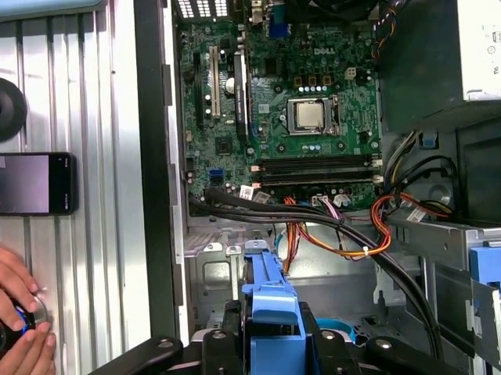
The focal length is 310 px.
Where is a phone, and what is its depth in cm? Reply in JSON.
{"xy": [37, 181], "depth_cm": 38.4}
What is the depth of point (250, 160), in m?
0.387
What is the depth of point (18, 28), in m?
0.398
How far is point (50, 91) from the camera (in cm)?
39.9
